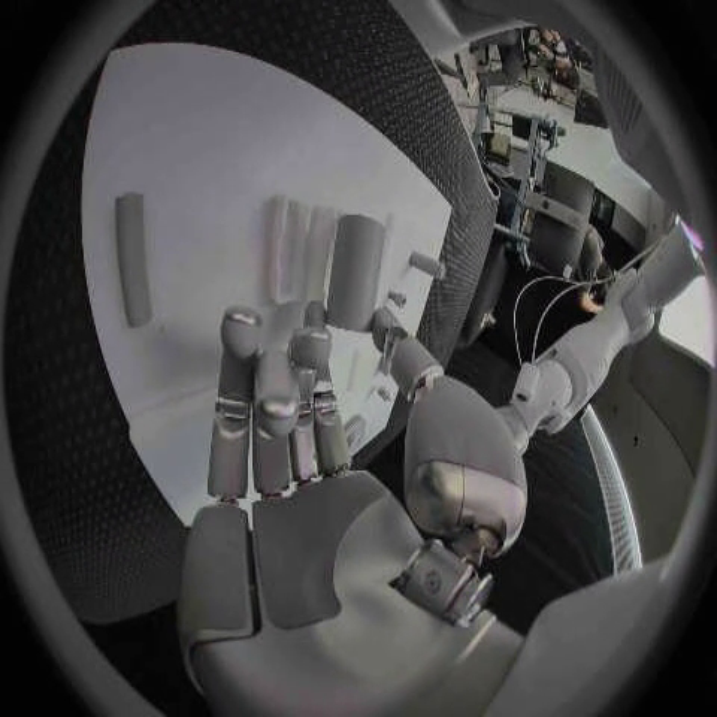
1. I need the width of the upright grey cylinder near (353, 268). (Unit: centimeters) Just the number.
3.0
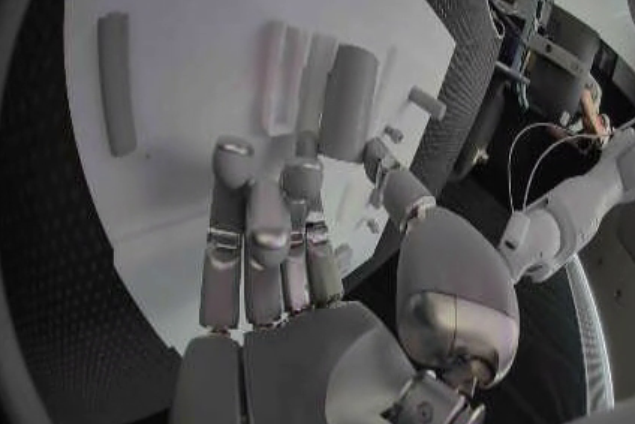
2. I need the width of the grey cylinder near (349, 102). (Unit: centimeters) Just the number.
3.0
